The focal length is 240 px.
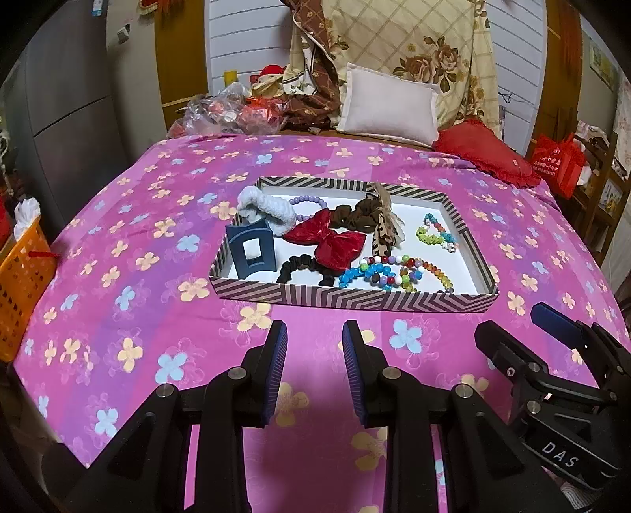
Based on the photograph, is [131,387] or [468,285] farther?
[468,285]

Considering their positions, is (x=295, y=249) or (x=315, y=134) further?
(x=315, y=134)

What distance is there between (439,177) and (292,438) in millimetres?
589

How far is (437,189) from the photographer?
1.523 ft

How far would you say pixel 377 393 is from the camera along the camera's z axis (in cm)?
7.0

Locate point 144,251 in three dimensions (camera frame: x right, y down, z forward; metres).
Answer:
(-0.270, -0.022, 0.313)

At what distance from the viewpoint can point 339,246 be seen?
29.2 cm

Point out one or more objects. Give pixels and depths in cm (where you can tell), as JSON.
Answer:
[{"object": "black scrunchie", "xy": [300, 268], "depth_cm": 29.2}, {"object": "leopard ribbon", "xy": [385, 233], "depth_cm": 29.5}, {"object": "brown scrunchie", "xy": [353, 217], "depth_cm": 33.4}, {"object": "white scrunchie", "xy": [266, 211]}, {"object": "orange basket", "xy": [20, 284]}, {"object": "striped shallow tray", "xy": [355, 298], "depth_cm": 23.6}]

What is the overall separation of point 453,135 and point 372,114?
0.320m

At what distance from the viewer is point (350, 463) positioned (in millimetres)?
148

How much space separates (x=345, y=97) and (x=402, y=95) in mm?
238

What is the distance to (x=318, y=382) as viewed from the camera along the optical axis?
0.201 metres

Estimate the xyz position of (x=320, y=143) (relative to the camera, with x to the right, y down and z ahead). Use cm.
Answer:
(1.2, -33.9, 61.9)

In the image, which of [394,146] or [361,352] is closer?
[361,352]

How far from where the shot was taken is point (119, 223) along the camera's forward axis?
368 mm

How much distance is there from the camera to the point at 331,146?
1.987ft

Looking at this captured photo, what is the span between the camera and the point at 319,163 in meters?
0.518
